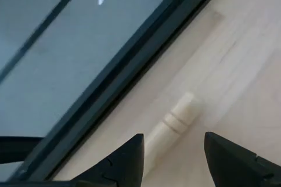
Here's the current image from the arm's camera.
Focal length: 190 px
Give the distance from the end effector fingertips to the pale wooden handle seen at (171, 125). Approx. 25 millimeters.
